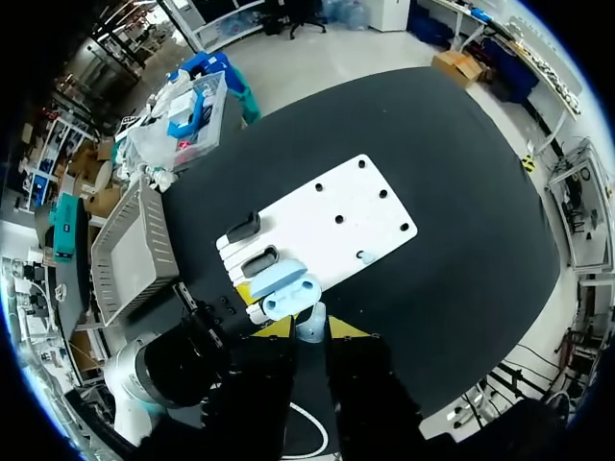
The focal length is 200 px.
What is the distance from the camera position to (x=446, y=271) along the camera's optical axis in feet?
0.900

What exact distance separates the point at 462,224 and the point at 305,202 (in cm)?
27.5

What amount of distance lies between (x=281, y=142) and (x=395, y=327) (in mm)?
377

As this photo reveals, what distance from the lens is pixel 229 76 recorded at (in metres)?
0.816

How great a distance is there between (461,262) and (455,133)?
0.879 ft

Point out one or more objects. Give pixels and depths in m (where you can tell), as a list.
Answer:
- light blue earbud [309,326]
- open case [285,289]: 0.153 m

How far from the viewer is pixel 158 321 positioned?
1.124 ft

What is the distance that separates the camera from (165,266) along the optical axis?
1.012 feet

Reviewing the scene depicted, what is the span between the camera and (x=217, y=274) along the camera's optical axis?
1.085ft

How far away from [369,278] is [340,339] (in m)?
0.210

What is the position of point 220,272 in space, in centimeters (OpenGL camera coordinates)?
(-16.1, -5.5, -33.0)

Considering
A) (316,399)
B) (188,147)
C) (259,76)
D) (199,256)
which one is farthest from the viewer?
(259,76)

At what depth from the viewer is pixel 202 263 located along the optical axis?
33.8 cm

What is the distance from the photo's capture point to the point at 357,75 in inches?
48.14

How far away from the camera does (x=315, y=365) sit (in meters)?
0.286

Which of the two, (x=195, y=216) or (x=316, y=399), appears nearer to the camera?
(x=316, y=399)

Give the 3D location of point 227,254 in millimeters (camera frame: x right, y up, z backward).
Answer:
(-143, -24, -323)

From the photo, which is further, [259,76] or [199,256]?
[259,76]
